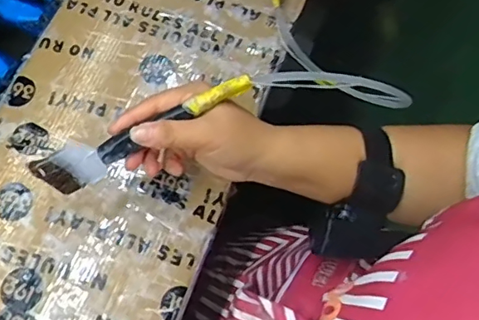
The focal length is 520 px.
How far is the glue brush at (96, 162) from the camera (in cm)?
38.9
